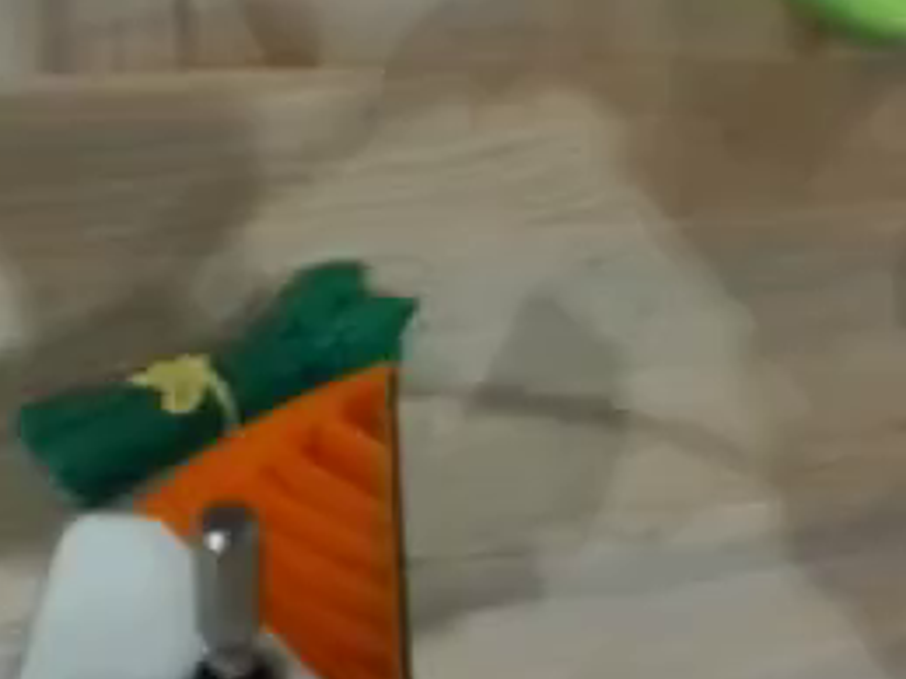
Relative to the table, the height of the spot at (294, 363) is 2.4 cm.
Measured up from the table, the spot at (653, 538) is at 0.0 cm.
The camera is 32.8 cm above the table.
